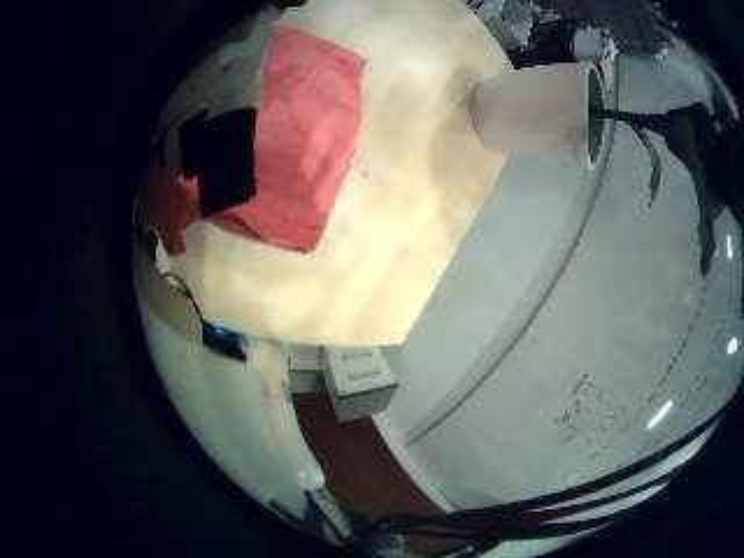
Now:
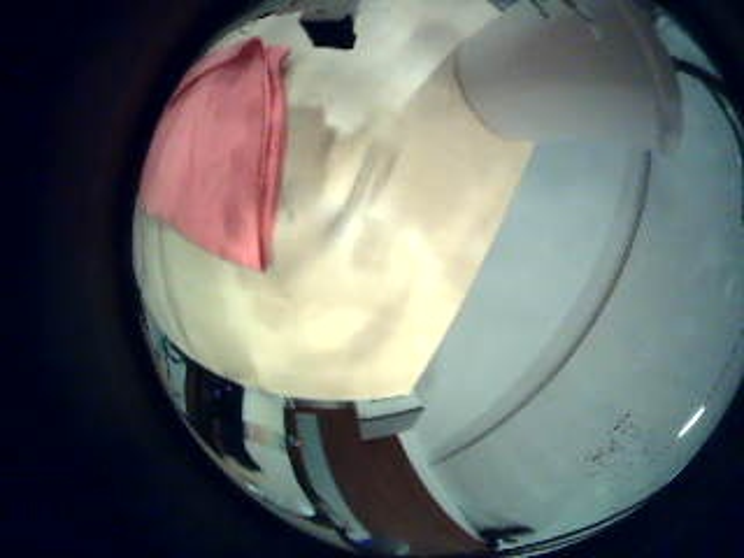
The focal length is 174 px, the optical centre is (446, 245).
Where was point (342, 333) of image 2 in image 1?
[371, 269]
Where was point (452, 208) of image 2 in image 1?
[456, 189]
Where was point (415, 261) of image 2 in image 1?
[430, 220]
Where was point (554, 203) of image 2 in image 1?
[520, 202]
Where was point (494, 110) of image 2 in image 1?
[489, 135]
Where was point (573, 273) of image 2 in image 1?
[532, 256]
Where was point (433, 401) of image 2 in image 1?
[408, 376]
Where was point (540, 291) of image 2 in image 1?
[505, 271]
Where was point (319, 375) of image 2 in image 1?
[338, 314]
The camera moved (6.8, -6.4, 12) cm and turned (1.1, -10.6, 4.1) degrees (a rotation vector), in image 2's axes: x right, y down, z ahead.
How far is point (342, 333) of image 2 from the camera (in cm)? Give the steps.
Match in image 1: (371, 269)
Lens distortion: too large to triangulate
Depth ≈ 20.3 cm
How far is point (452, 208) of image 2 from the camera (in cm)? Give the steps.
Match in image 1: (456, 189)
Lens distortion: small
With the camera's turn undone = (456, 189) rotated by (-1.1, 10.6, -4.1) degrees = (485, 190)
Shift in x = 485 − 452 = 33 px
Pixels from centre = 485 − 446 = 39 px
Depth = (focal length × move right − pixels from centre × move ahead) ÷ shift = (174 × 6.8 − 39 × 12) ÷ 33 = (1183.2 − 468) ÷ 33 = 715.2 ÷ 33 = 21.7 cm
